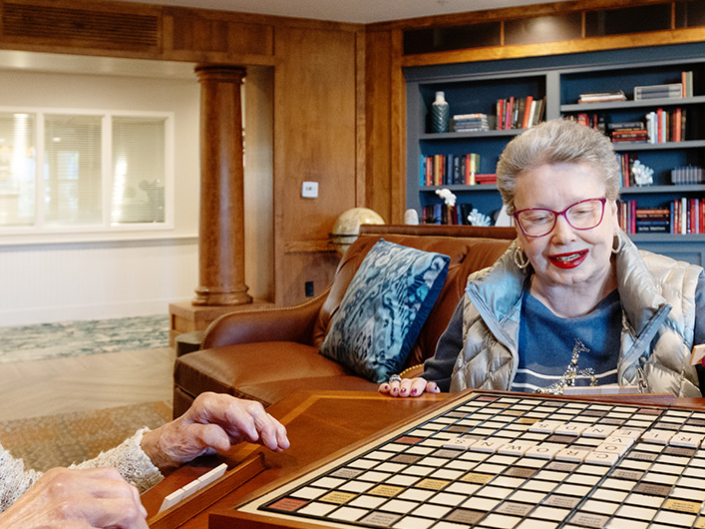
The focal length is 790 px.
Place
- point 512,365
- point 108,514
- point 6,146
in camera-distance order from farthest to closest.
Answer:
point 6,146 > point 512,365 > point 108,514

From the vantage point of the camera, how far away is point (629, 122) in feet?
20.1

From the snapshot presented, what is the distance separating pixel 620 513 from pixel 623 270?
1.05 metres

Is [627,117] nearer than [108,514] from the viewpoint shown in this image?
No

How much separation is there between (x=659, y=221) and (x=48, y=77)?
605cm

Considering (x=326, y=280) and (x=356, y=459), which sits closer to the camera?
(x=356, y=459)

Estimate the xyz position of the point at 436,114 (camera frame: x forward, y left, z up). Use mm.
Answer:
(6667, -725, 1282)

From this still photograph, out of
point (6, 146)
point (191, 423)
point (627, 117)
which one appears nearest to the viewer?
point (191, 423)

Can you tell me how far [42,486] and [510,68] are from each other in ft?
19.7

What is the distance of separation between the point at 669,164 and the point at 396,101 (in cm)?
236

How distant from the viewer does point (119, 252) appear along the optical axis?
8.74 meters

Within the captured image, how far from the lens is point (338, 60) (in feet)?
22.4

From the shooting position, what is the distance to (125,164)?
28.8 ft

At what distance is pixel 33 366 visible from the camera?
6.08 m

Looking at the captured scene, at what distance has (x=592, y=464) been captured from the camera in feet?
2.67

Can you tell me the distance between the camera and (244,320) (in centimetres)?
341

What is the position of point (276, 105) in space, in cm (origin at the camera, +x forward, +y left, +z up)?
(669, 60, 132)

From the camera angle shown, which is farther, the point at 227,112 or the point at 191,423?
the point at 227,112

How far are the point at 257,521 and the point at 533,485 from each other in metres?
0.27

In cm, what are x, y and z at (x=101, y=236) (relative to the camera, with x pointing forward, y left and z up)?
(864, 254, 30)

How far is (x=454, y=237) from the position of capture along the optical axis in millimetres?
3031

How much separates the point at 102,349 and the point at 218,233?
4.34 feet

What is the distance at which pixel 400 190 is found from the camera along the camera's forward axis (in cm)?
678
